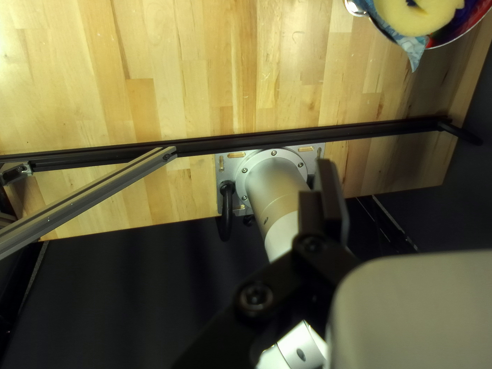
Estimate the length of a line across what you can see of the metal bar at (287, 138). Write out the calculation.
Actual size: about 64.3 cm
Opposite edges: (30, 162), (438, 125)
Apparent size = sqrt((438 - 30)^2 + (162 - 125)^2) = 410 px
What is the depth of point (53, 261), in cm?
81.5
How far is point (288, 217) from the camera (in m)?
0.45
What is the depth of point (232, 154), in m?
0.58
